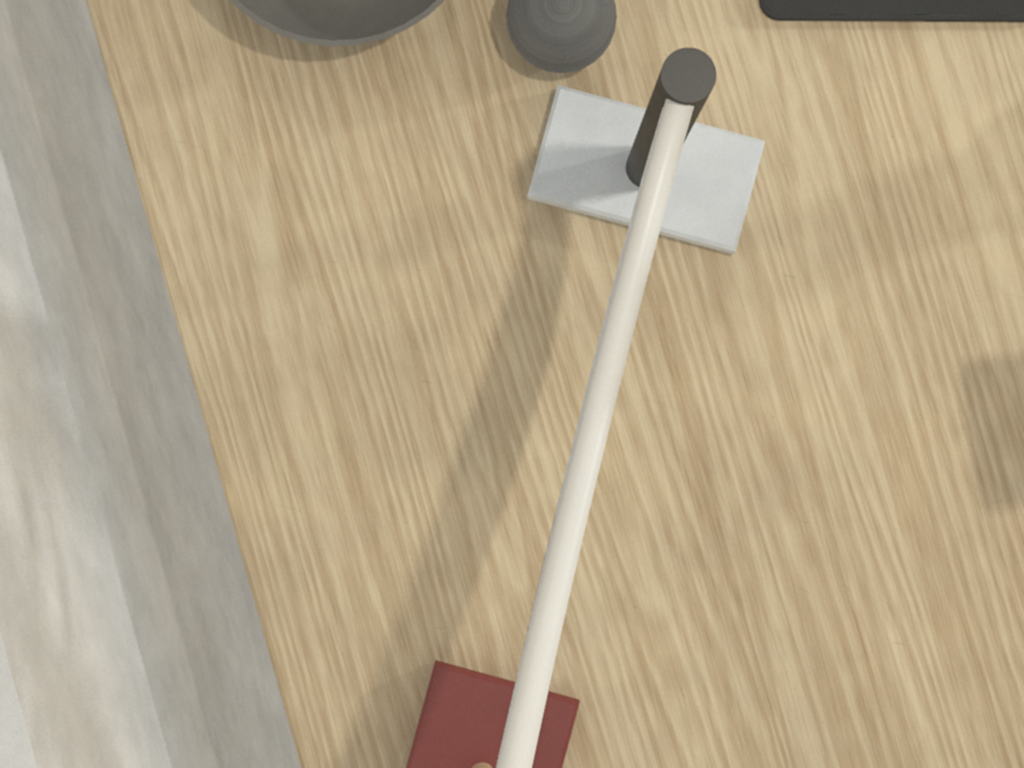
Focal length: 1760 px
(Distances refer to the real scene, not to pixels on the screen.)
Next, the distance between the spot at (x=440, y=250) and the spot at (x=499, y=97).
Roughly 3.4 inches in a straight line.
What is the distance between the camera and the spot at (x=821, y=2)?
36.2 inches or so.
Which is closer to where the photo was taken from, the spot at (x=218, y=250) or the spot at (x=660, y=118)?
Going with the spot at (x=660, y=118).
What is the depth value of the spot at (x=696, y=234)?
It's 35.7 inches away.
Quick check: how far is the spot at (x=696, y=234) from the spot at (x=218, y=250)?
I get 9.8 inches.
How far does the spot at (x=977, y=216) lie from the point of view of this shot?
Estimated at 36.4 inches.
